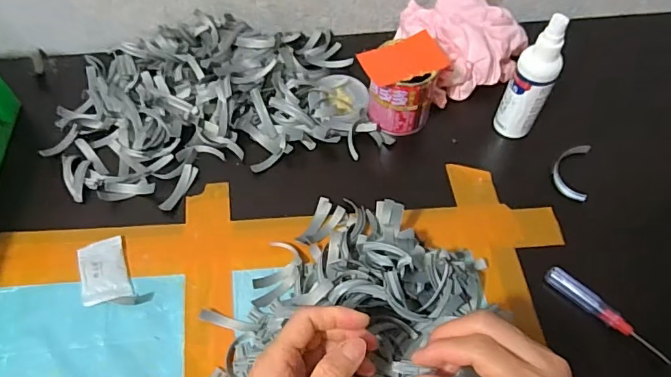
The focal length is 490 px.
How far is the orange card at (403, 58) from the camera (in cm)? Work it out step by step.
Edge pixels: (366, 74), (441, 48)
Actual size ~ 7.7 cm
Apparent size = sqrt((441 - 366)**2 + (74 - 48)**2) = 79 px
Depth = focal length * actual size / apparent size = 490 * 7.7 / 79 = 47.8 cm
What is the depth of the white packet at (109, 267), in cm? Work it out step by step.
Edge pixels: (97, 241), (112, 302)
Actual size ~ 5.7 cm
Apparent size = sqrt((112 - 97)**2 + (302 - 241)**2) = 63 px
Depth = focal length * actual size / apparent size = 490 * 5.7 / 63 = 44.3 cm
